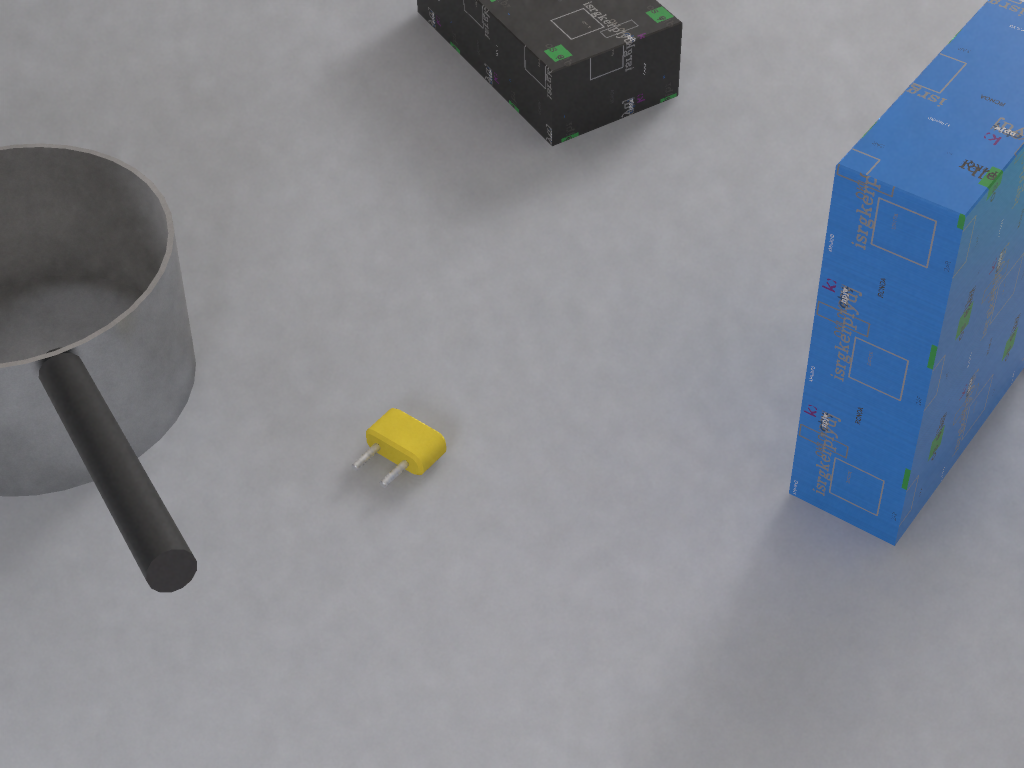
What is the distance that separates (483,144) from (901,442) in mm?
380

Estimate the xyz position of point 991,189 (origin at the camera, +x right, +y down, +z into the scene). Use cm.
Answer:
(19.9, -8.1, 75.3)

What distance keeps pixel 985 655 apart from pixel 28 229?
55.8cm

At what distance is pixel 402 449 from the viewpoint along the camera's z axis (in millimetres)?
921

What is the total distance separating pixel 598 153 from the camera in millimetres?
1107

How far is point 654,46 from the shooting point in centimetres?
110.4

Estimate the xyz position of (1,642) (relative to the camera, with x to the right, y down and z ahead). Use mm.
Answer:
(-243, 123, 861)

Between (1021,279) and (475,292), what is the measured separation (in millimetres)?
305

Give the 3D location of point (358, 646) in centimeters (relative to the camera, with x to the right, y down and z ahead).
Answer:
(-7.3, 12.4, 85.6)

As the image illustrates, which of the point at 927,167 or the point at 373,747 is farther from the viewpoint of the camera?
the point at 373,747

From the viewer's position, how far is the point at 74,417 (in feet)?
2.69

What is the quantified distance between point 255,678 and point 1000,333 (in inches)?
15.61

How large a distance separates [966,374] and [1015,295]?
0.05 metres

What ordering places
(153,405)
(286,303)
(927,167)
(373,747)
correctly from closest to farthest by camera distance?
1. (927,167)
2. (373,747)
3. (153,405)
4. (286,303)

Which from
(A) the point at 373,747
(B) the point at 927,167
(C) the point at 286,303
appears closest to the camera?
(B) the point at 927,167

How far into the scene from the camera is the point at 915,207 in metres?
0.75

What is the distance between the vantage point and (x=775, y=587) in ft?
2.87

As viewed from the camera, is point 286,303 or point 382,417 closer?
point 382,417

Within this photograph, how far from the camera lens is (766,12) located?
3.958 feet

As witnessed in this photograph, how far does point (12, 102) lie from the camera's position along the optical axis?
1.15m

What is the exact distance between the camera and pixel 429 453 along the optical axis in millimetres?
922

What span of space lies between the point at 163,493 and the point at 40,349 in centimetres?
12.9
